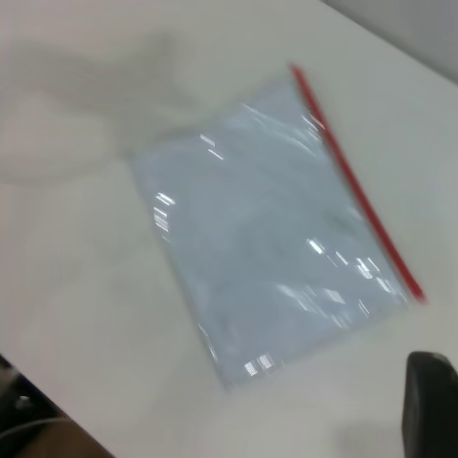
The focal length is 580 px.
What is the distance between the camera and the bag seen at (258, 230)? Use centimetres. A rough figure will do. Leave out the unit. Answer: 66
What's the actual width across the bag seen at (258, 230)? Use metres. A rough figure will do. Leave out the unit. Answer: 0.23
